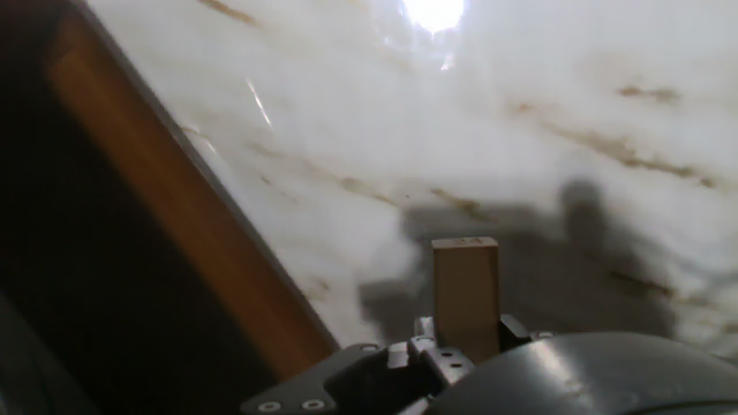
the spot at pixel (30, 270) depth (centimeters) ... 42.1
the spot at pixel (177, 23) depth (centimeters) ... 38.3
the spot at pixel (672, 170) depth (centimeters) ... 38.1
the spot at pixel (526, 202) depth (centimeters) ... 39.5
the spot at pixel (424, 91) depth (centimeters) ... 38.1
